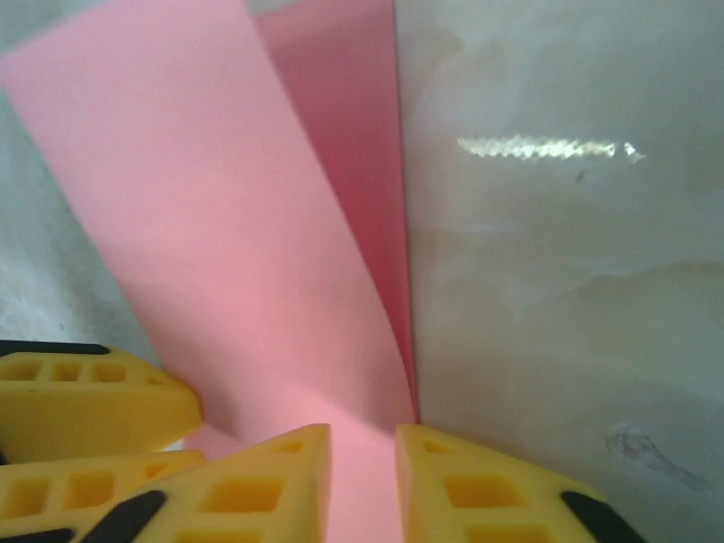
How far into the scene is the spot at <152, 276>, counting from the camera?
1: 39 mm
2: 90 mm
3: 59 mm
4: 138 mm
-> 4
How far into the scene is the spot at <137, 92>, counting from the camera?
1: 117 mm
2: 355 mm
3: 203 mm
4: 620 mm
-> 1
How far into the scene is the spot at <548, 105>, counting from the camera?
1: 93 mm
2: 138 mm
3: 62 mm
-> 3
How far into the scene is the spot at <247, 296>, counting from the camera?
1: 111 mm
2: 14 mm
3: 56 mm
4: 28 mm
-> 1
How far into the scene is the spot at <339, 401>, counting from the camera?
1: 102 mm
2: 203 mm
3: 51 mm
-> 1
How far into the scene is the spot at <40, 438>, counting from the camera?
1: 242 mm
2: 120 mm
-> 2
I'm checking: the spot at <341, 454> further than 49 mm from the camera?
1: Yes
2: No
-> 1
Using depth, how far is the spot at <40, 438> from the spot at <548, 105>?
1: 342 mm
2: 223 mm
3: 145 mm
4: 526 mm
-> 3
